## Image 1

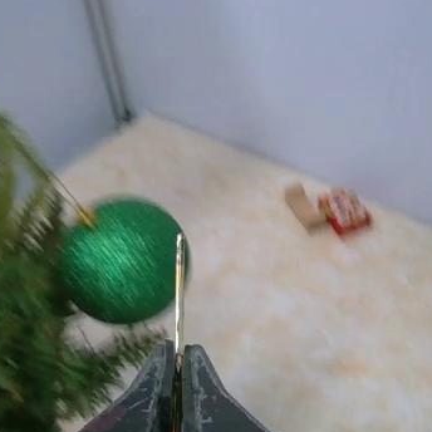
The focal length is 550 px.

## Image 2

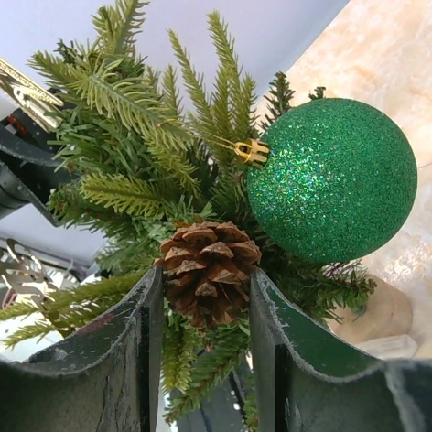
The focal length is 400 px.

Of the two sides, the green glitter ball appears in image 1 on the left.
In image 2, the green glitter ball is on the right.
